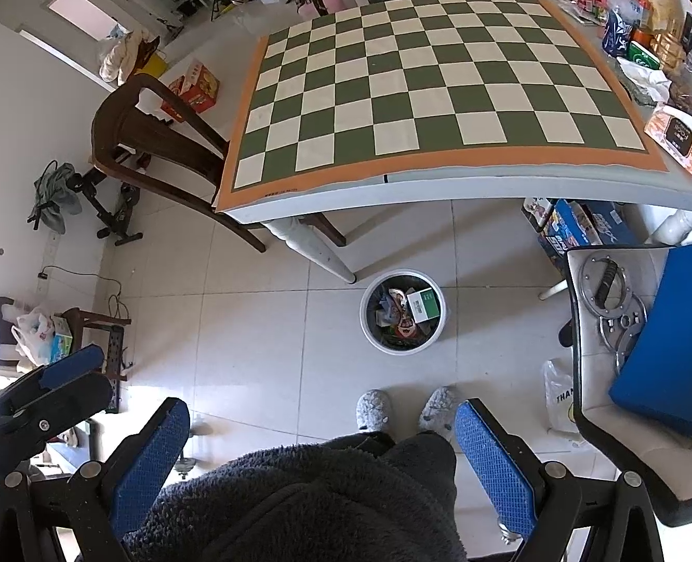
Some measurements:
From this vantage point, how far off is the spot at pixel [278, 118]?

0.62m

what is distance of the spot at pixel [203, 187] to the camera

1.75m

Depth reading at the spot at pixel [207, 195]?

1.72m

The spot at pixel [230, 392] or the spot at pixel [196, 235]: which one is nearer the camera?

the spot at pixel [230, 392]

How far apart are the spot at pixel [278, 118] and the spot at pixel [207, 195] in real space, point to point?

1.30m

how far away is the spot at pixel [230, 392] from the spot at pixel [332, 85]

1.27m

